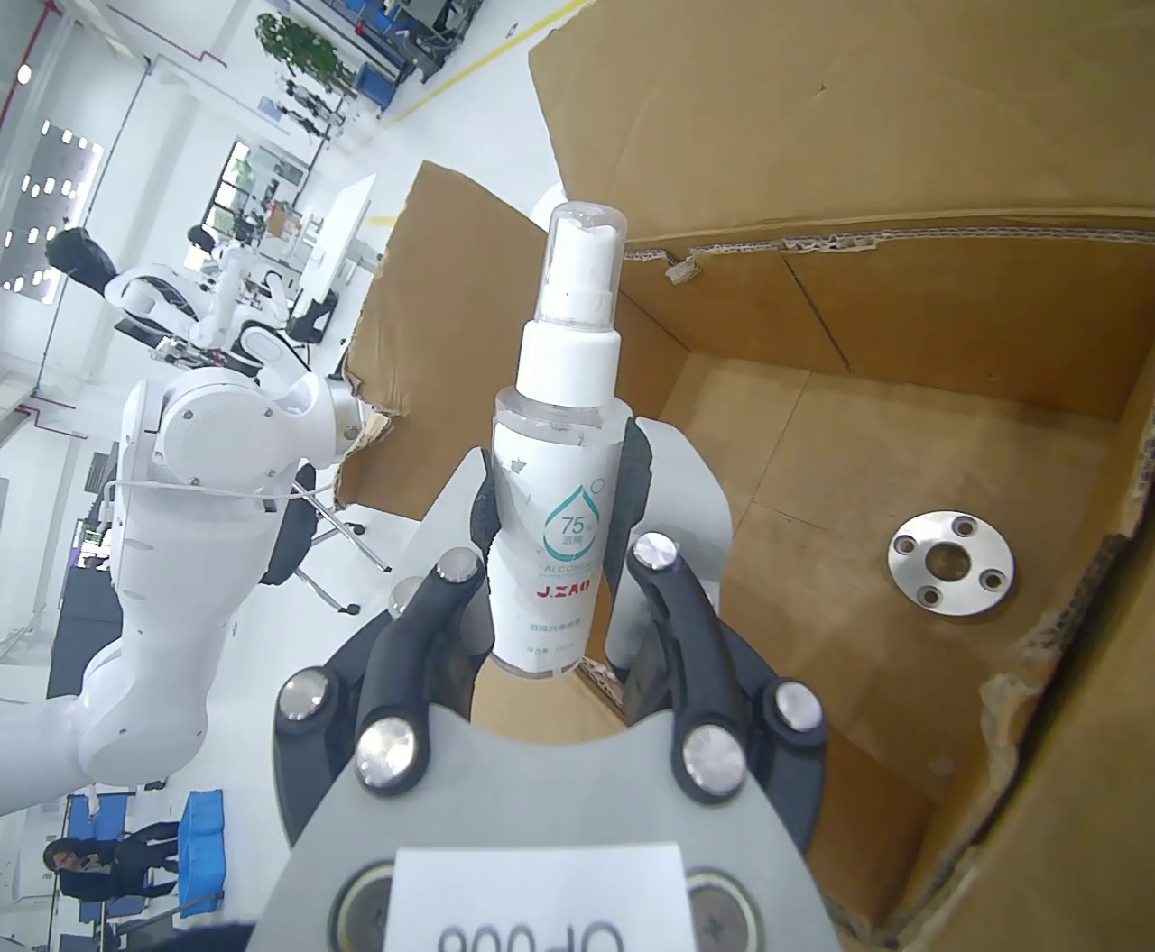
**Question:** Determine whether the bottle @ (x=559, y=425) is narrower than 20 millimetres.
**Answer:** no

